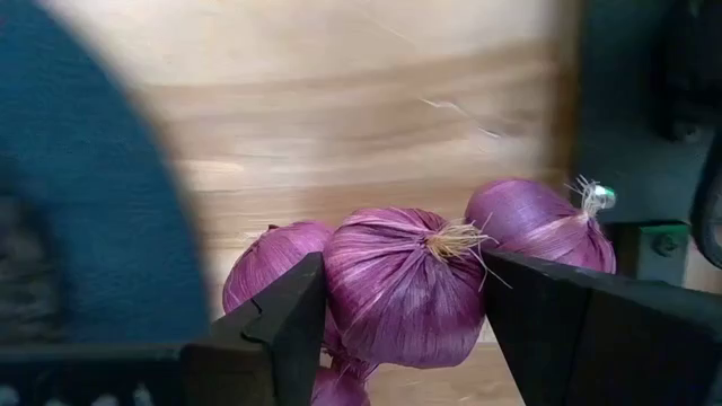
### What is the distance between the camera and point 305,78, in millimeters?
167

### What's the depth to point 527,55, in millimeters?
154

### how far apart point 460,202 and point 431,256
[millimeters]
83

### What distance is point 8,316 from the camera at, in millimeters?
192

### Estimate how far from the lens point 431,256 is. [millimeters]
96

### Is point 516,197 further away from the camera than point 133,179? Write 1 for yes and 0 for no.
0

